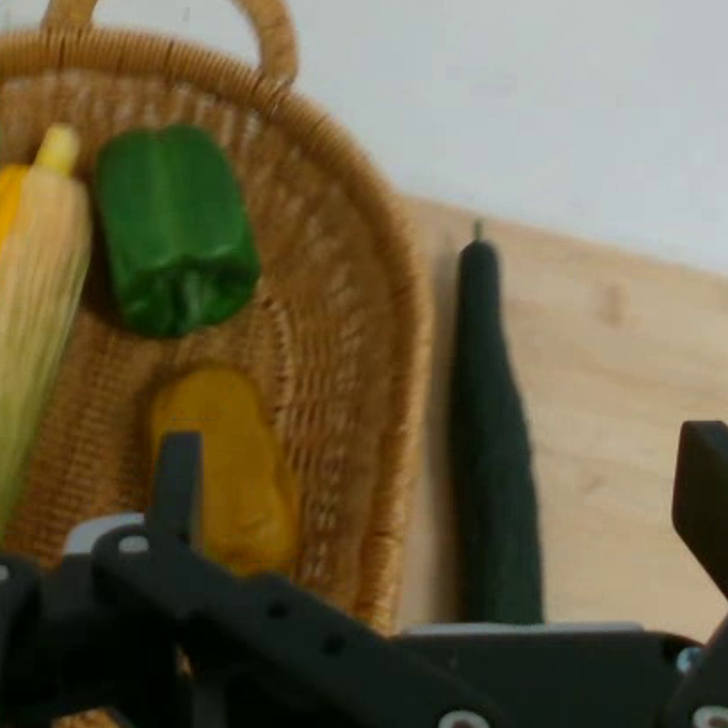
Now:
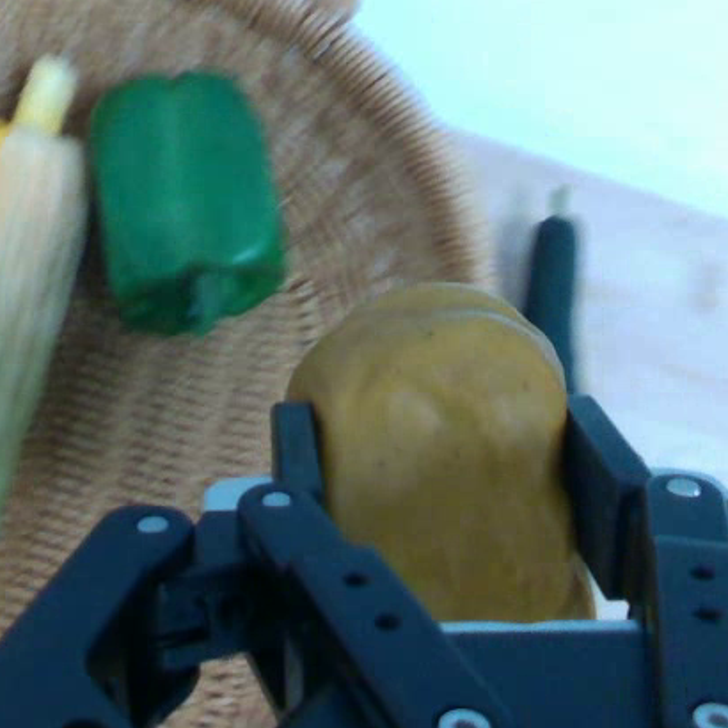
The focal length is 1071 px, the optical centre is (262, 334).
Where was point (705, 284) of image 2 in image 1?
[609, 302]
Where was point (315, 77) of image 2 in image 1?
[270, 132]
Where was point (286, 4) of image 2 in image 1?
[243, 75]
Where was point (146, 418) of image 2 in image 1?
[147, 406]
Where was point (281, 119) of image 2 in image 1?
[248, 172]
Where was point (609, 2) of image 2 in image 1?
[508, 102]
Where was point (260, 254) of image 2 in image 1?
[234, 249]
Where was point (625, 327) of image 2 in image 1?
[546, 336]
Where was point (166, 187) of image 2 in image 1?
[156, 199]
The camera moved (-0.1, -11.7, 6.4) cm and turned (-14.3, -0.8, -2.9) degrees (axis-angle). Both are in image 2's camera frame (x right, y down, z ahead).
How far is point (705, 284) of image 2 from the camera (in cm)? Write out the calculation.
Same point in image 1: (609, 302)
Lens distortion: small
Corrected for the turn = (609, 302) rotated by (14.3, 0.8, 2.9) degrees = (647, 45)
Shift in y = 45 - 284 = -239 px
Pixels from centre = 45 - 334 = -289 px
Depth = (focal length * move down - pixels from centre * move ahead) / shift = (1071 * (-11.7) - (-289) * 6.4) / (-239) = (-12530.7 - (-1849.6)) / (-239) = -10681.1 / (-239) = 44.7 cm
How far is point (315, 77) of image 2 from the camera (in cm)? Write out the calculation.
Same point in image 1: (270, 132)
Lens distortion: small
Corrected for the turn = (270, 132) rotated by (14.3, 0.8, 2.9) degrees = (305, -164)
Shift in y = -164 - 77 = -241 px
Pixels from centre = -164 - 334 = -498 px
Depth = (focal length * move down - pixels from centre * move ahead) / shift = (1071 * (-11.7) - (-498) * 6.4) / (-241) = (-12530.7 - (-3187.2)) / (-241) = -9343.5 / (-241) = 38.8 cm
